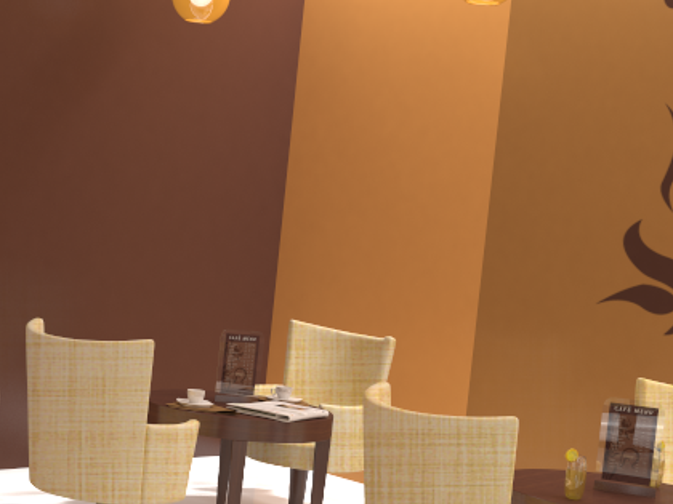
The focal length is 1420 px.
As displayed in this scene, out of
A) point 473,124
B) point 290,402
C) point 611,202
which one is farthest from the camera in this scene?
point 473,124

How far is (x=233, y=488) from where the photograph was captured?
19.6 ft

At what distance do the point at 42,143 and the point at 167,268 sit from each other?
1144 millimetres

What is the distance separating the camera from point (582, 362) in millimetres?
7124

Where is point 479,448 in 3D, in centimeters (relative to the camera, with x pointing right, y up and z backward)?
(42, -58, -425)

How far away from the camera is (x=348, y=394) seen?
735 centimetres

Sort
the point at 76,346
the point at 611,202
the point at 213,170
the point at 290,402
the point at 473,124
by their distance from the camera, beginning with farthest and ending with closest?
the point at 213,170 → the point at 473,124 → the point at 611,202 → the point at 290,402 → the point at 76,346

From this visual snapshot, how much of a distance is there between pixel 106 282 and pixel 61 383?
2197 millimetres

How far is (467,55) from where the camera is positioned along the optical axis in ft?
25.3

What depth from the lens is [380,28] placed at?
26.8ft

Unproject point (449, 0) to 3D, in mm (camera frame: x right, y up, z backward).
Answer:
(597, 1353, -7827)

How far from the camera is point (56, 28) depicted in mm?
7233

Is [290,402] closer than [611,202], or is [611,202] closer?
[290,402]

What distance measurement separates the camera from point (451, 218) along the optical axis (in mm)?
7729

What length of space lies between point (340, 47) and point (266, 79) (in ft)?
1.53

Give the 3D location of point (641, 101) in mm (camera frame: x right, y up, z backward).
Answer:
(1430, 711, -6992)

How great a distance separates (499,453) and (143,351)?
172 cm

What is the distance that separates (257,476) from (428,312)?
1.54 meters

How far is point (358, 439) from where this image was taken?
22.6 feet

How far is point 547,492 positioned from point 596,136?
8.49 ft

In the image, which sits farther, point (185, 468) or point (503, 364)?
point (503, 364)

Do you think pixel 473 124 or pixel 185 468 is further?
pixel 473 124

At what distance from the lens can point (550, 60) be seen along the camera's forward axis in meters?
7.36
